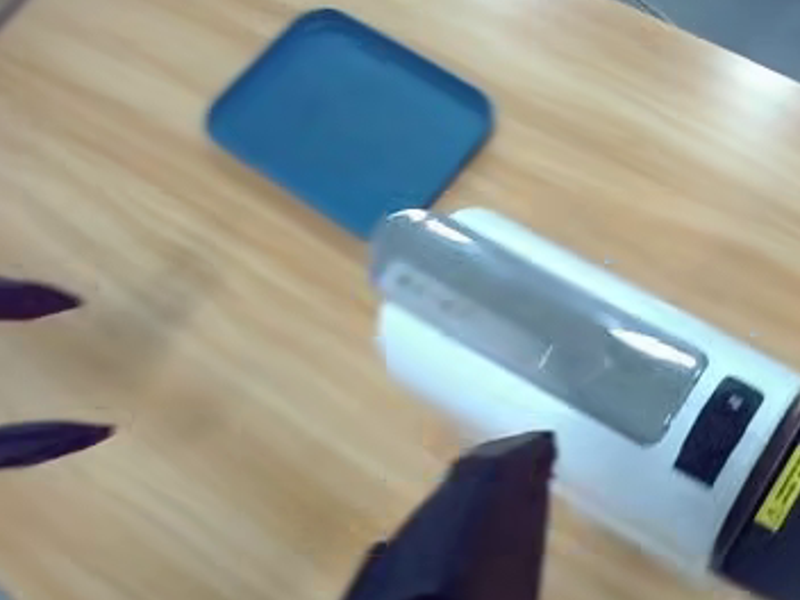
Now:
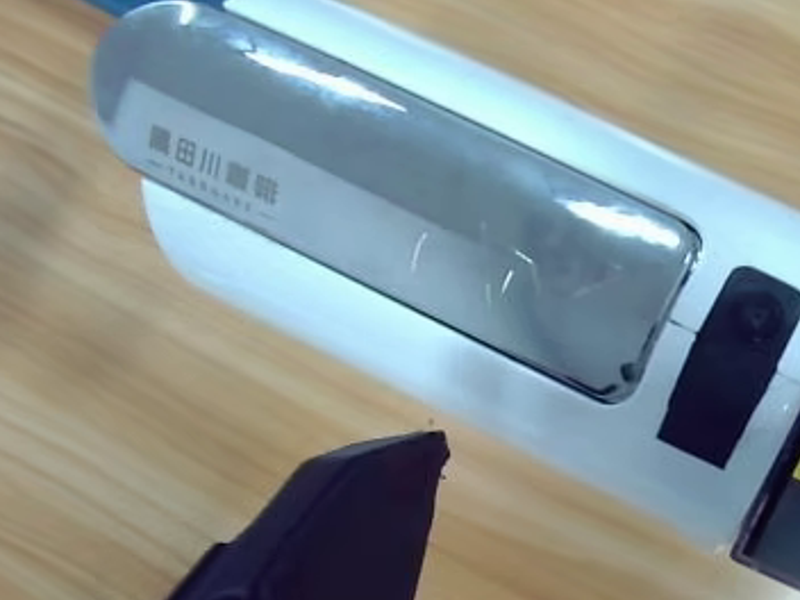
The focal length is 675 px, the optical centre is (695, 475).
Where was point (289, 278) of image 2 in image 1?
[463, 365]
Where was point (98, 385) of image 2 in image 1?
[223, 455]
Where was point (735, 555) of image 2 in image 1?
[715, 570]
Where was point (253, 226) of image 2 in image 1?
[451, 334]
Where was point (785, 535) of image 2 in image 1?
[749, 560]
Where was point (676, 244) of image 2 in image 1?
[692, 363]
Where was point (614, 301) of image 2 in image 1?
[655, 389]
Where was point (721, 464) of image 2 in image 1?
[710, 483]
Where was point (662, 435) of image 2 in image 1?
[677, 463]
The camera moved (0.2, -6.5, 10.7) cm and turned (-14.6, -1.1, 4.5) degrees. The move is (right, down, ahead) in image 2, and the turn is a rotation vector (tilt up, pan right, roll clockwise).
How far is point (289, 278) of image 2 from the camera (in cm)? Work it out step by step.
Same point in image 1: (463, 365)
Lens distortion: small
With the camera's turn undone = (463, 365) rotated by (14.6, 1.1, -4.5) degrees = (445, 198)
Parallax in x = 445 − 289 = 156 px
Pixels from centre = 445 − 695 = -250 px
Depth = (focal length × move right − pixels from centre × move ahead) / parallax = (675 × 0.2 − (-250) × 10.7) / 156 = (135 − (-2675)) / 156 = 2810 / 156 = 18.0 cm
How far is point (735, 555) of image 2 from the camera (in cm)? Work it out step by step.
Same point in image 1: (715, 570)
Lens distortion: small
With the camera's turn undone = (715, 570) rotated by (14.6, 1.1, -4.5) degrees = (729, 395)
Parallax in y = 395 − 555 = -160 px
Pixels from centre = 395 − 475 = -80 px
Depth = (focal length × move down − pixels from centre × move ahead) / parallax = (675 × (-6.5) − (-80) × 10.7) / (-160) = (-4387.5 − (-856)) / (-160) = -3531.5 / (-160) = 22.1 cm
